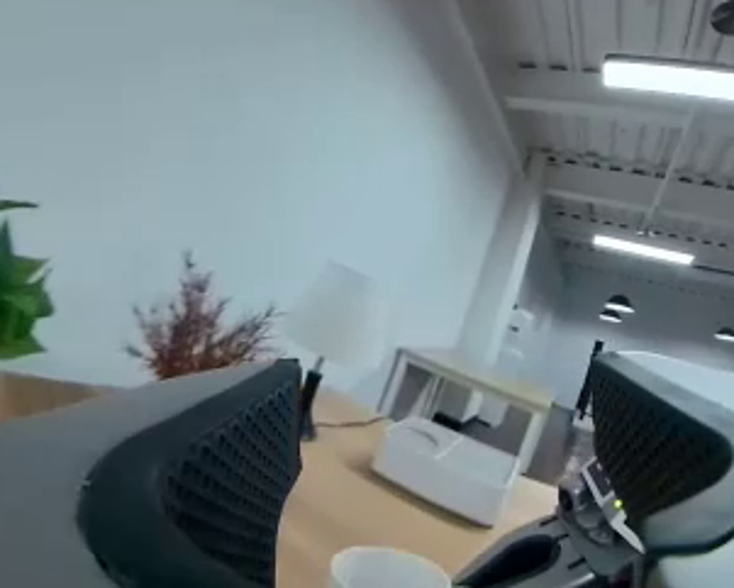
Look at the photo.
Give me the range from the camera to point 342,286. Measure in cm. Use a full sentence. The distance from the camera to point 342,286 is 74.9 centimetres.
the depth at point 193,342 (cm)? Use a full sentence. Point 193,342 appears at a camera distance of 54.7 centimetres.
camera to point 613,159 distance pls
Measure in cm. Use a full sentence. In camera coordinates, point 613,159 has a depth of 285.0 centimetres.
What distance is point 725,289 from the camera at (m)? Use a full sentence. The estimated depth of point 725,289 from the camera is 3.595 metres.
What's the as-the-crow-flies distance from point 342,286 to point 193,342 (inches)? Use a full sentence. In the real scene, point 342,286 and point 193,342 are separated by 11.8 inches, point to point.
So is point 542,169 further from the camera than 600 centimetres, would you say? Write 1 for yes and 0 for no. 0
